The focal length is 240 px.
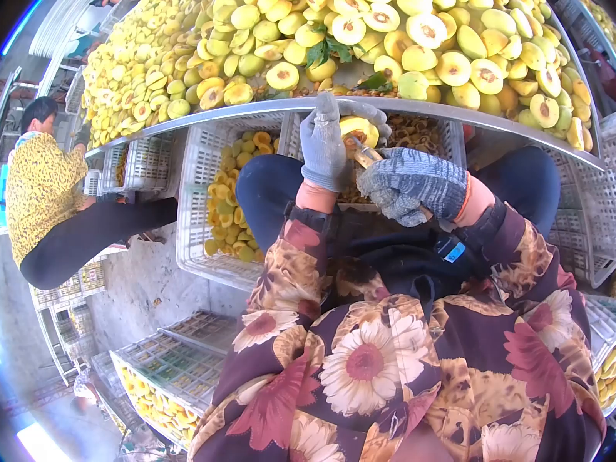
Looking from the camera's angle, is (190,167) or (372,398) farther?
(190,167)

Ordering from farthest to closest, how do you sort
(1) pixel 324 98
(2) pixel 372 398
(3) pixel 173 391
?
(3) pixel 173 391 → (1) pixel 324 98 → (2) pixel 372 398

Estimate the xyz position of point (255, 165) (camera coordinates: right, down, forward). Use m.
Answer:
(-0.093, -0.117, 0.403)

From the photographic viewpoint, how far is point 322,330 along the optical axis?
0.251 metres

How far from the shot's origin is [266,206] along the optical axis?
40.5 cm

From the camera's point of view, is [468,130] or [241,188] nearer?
[241,188]

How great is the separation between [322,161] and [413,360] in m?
0.222

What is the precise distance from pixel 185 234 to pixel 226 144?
37.3 centimetres

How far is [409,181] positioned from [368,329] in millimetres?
150

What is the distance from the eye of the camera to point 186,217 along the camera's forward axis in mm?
704

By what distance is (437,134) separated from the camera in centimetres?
56.5

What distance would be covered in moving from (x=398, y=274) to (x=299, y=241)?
143 mm

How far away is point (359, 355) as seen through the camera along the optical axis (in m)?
0.181

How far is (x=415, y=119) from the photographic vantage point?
614 millimetres

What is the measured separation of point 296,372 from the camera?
0.182m

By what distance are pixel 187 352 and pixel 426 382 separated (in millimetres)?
813

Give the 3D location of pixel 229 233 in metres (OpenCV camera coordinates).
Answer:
(-0.275, 0.009, 0.803)

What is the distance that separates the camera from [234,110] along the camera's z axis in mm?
399

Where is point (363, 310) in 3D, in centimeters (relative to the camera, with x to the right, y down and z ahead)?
(5.9, 8.6, 24.1)

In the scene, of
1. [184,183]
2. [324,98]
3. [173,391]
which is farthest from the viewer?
[184,183]

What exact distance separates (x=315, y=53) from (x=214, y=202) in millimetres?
580

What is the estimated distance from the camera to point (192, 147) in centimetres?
66.8

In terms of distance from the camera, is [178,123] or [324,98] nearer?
[324,98]
